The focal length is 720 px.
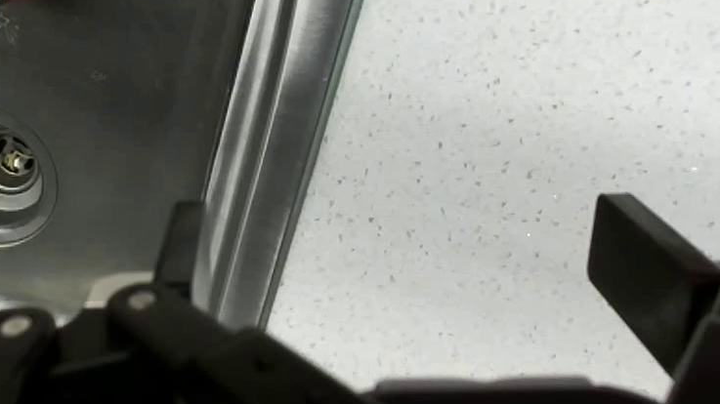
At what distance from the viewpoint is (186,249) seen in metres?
0.131

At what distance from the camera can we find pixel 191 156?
0.486 meters

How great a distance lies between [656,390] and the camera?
0.436 m

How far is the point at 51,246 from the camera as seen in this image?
1.705 ft

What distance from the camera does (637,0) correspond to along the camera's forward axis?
34.9cm

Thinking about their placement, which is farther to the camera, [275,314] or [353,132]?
[275,314]

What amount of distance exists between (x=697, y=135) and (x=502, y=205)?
9.8cm

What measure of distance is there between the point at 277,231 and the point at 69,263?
228 mm

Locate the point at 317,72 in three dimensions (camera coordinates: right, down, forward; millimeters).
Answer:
(-21, -63, 348)

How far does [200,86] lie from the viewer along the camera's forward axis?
46.8 cm

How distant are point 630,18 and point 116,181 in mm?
344

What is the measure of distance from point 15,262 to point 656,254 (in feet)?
1.617

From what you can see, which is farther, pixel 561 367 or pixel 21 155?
pixel 21 155

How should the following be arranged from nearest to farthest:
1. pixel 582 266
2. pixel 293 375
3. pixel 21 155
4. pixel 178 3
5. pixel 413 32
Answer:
pixel 293 375, pixel 413 32, pixel 582 266, pixel 178 3, pixel 21 155

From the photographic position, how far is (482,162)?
379 mm

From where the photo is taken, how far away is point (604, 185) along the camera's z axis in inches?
15.19

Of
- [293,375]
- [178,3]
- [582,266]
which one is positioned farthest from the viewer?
[178,3]

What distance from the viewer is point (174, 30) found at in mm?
456

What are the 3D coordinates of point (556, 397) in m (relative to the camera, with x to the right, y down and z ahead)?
(0.026, 0.026, 0.103)

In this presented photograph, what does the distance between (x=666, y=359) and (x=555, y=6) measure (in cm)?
23.9

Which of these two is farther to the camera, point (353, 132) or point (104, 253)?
point (104, 253)

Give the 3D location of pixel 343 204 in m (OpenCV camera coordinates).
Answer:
(-0.009, 0.001, 0.385)

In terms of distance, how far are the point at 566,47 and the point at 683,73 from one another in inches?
2.24
